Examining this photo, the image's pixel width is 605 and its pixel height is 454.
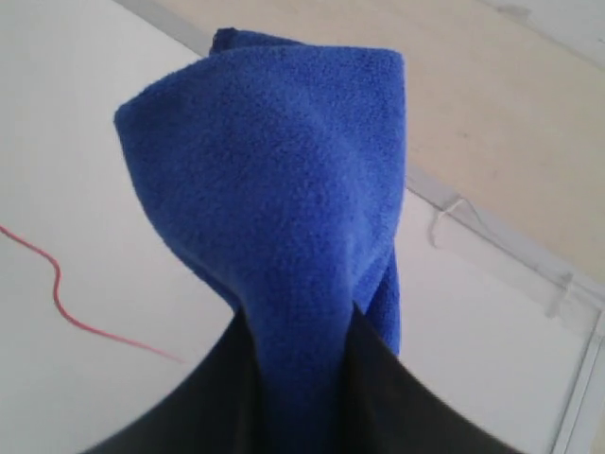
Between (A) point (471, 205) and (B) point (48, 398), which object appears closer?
(B) point (48, 398)

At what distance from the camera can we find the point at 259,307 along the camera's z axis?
10.4 centimetres

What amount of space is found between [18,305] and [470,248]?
208 mm

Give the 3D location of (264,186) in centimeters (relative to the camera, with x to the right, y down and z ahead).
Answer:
(-0.9, -0.5, 11.1)

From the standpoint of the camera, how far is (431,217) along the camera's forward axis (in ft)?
0.80

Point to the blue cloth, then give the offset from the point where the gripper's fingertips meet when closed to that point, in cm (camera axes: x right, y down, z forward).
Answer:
(285, 218), offset (-0.5, -3.1, -1.2)

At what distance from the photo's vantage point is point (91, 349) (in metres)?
0.19

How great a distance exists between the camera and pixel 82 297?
198mm

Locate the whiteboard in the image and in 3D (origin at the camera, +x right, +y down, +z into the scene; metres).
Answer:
(492, 341), at (0.089, 0.062, 0.218)

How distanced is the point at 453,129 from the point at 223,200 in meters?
0.20

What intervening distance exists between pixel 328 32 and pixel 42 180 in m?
0.19

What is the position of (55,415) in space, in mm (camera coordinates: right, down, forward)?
(-92, 78, 177)

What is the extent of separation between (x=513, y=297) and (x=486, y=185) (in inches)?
2.52

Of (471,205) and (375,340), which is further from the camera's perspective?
(471,205)

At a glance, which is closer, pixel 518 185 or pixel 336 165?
pixel 336 165

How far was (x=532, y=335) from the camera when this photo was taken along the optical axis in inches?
8.76

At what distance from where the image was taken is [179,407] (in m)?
0.07

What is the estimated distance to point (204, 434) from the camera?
0.07 m

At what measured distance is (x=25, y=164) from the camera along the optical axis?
0.22 meters
